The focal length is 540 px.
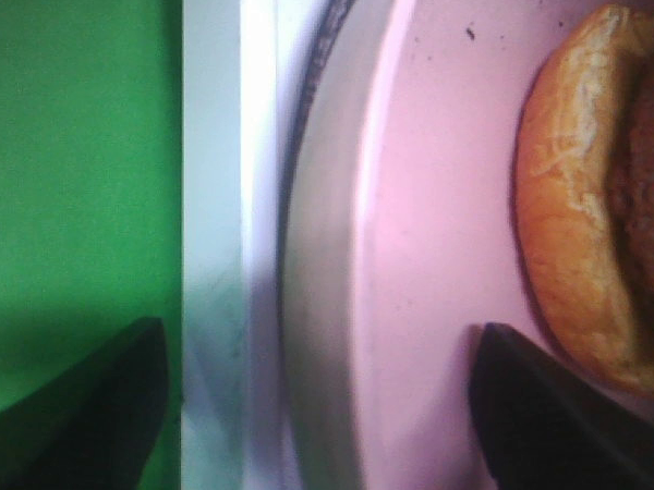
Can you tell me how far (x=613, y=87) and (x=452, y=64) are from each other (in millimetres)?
43

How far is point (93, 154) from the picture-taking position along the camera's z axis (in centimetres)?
12.9

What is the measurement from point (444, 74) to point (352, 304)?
0.252 ft

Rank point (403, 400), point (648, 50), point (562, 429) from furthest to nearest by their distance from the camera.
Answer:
point (648, 50) → point (403, 400) → point (562, 429)

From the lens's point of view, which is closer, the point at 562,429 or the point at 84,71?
the point at 562,429

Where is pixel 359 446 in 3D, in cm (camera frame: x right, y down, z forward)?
(0.4, 2.7, 7.5)

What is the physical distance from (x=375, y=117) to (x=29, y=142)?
3.29 inches

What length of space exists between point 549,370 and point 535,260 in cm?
5.6

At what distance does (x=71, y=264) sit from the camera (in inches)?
4.87

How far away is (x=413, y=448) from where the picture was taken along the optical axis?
0.115 m

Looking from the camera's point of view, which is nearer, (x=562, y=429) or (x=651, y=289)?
(x=562, y=429)

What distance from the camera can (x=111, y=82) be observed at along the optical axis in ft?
0.432

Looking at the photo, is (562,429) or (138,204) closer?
(562,429)

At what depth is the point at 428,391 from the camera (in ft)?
0.392

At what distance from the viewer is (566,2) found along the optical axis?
163 millimetres

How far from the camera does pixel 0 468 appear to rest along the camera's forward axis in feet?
0.214

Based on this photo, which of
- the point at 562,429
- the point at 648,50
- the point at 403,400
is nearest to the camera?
the point at 562,429

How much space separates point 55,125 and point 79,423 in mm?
75

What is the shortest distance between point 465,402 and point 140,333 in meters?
0.073

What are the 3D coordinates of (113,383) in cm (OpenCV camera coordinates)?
(-3.4, 2.2, 8.8)

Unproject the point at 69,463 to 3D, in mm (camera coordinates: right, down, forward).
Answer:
(-32, 27, 69)

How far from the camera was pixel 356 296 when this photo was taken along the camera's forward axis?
0.076m

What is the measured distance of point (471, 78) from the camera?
13.7 cm
